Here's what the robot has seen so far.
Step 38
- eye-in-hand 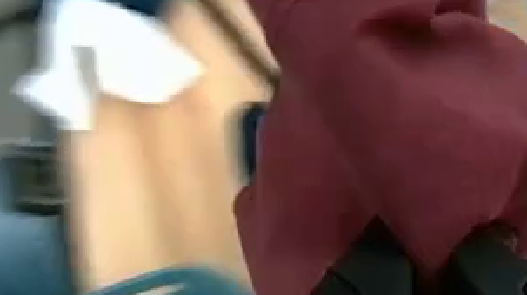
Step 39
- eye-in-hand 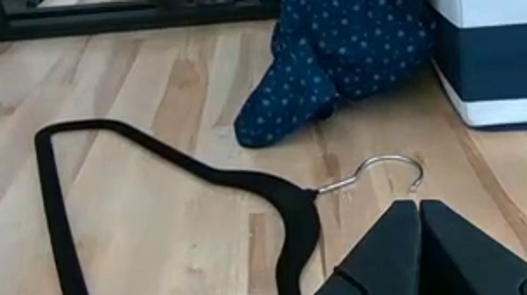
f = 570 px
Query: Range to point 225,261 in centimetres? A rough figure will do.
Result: It's roughly 35 cm from the lens.
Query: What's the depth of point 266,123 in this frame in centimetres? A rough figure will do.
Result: That's 46 cm.
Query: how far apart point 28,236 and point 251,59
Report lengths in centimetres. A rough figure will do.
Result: Approximately 30 cm.
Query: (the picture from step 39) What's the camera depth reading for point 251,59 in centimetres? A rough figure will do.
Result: It's roughly 62 cm from the lens.
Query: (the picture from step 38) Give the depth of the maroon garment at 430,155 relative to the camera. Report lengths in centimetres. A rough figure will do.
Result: It's about 9 cm away.
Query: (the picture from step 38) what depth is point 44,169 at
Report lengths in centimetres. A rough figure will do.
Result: The depth is 52 cm.
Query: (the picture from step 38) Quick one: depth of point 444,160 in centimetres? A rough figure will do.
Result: Depth: 9 cm.
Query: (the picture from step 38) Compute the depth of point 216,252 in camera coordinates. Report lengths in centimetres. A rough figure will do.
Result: About 46 cm.
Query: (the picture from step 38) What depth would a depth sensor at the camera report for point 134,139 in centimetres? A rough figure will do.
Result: 52 cm or so.
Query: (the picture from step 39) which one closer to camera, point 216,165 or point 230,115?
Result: Point 216,165.
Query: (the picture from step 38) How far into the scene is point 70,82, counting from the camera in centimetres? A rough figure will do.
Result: It's about 54 cm away.
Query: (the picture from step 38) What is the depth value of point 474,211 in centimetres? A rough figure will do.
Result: Close to 9 cm.
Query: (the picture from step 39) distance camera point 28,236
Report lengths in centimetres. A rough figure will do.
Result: That's 40 cm.
